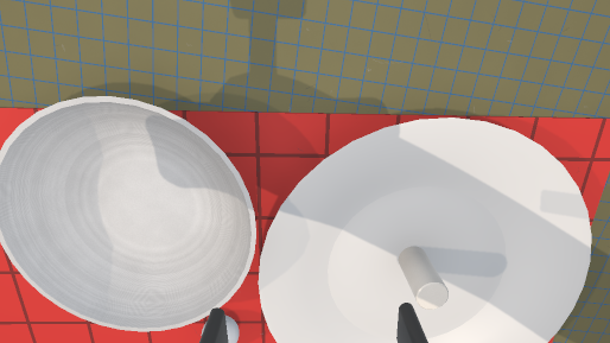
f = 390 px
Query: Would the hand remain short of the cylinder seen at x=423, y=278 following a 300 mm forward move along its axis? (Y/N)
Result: N
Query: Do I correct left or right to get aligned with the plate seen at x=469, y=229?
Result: right
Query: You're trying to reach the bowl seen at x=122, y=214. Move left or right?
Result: left
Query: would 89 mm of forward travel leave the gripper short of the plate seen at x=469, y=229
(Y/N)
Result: Y
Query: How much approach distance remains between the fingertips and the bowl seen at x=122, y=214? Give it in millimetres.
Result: 149 mm
